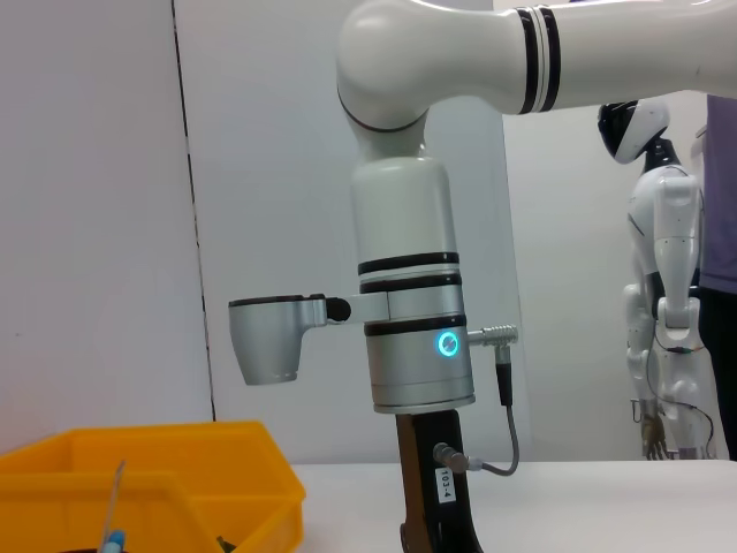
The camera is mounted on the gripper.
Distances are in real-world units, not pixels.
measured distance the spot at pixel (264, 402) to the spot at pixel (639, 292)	1.60 meters
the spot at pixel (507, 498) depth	0.69 meters
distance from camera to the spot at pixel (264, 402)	0.89 meters
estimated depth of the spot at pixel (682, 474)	0.71 meters
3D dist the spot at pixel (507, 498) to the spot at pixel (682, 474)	0.18 meters
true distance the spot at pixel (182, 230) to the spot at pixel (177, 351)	0.15 meters
